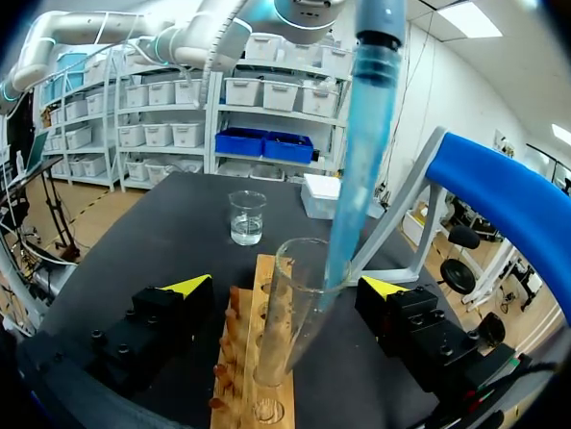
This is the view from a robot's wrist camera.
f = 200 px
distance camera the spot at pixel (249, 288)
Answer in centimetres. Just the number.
28.4
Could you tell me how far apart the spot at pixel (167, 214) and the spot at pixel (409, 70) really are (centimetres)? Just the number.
279.5
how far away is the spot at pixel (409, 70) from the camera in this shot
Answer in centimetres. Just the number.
166.3
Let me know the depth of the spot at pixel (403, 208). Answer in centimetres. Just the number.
23.7
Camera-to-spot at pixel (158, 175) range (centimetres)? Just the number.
173.9
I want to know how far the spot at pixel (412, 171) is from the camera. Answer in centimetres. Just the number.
22.4
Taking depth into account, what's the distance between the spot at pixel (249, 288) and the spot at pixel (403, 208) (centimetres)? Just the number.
24.4
